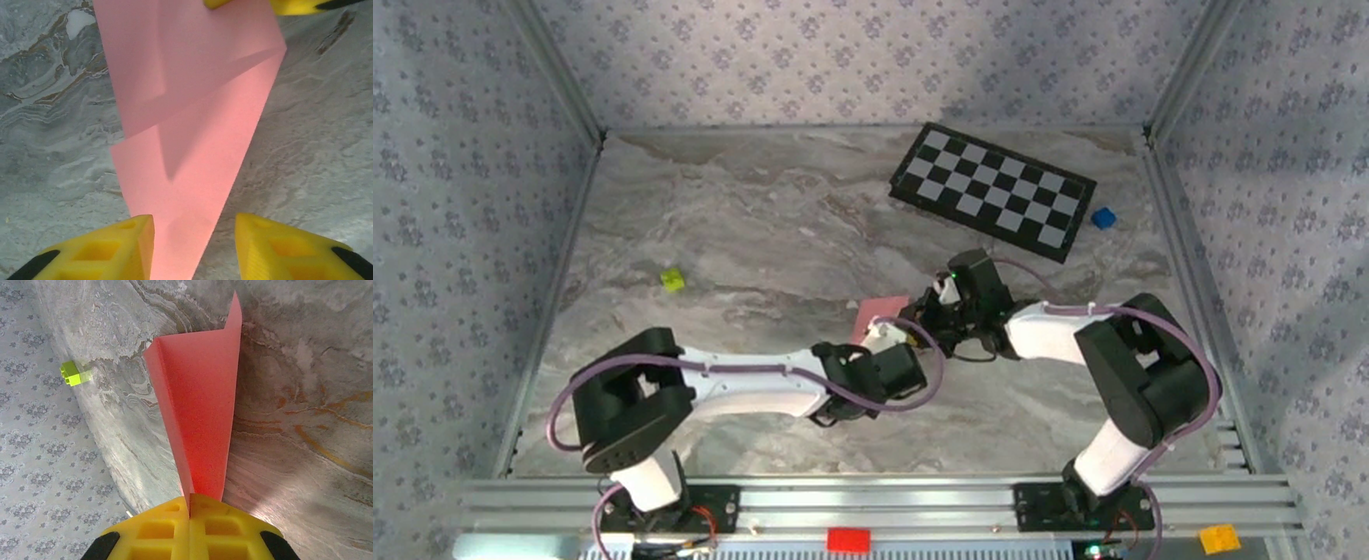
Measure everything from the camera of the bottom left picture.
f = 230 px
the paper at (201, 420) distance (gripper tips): 3.9 centimetres
